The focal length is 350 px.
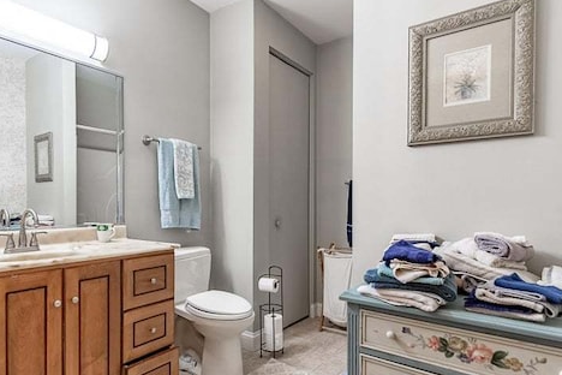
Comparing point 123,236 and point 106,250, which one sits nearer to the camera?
point 106,250

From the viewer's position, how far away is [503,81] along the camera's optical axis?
136cm

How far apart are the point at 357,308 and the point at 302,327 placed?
196 centimetres

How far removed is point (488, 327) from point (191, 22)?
2618 millimetres

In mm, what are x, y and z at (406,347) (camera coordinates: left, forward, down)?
(-399, 1115, 516)

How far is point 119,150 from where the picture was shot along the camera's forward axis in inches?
82.4

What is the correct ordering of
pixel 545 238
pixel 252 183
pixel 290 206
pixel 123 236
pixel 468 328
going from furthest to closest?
pixel 290 206 > pixel 252 183 > pixel 123 236 > pixel 545 238 > pixel 468 328

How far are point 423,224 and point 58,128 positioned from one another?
6.21ft

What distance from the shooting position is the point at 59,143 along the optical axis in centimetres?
182

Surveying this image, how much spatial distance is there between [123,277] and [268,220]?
1.37m

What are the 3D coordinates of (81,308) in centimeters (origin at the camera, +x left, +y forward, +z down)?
(82, 133, 49)

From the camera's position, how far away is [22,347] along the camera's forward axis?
1.15m

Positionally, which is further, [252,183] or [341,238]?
[341,238]

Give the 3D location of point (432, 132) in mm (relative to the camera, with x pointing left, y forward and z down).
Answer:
(-608, 1469, -216)

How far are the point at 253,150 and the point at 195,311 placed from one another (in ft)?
3.94

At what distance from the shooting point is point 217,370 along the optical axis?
197cm

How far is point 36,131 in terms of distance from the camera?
67.8 inches

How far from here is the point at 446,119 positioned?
145 cm

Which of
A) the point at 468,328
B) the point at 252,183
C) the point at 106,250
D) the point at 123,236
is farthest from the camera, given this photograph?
the point at 252,183

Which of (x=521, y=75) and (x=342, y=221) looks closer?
(x=521, y=75)

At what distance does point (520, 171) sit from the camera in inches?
52.5

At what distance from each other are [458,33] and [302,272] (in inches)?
90.7

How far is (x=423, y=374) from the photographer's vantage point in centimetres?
108
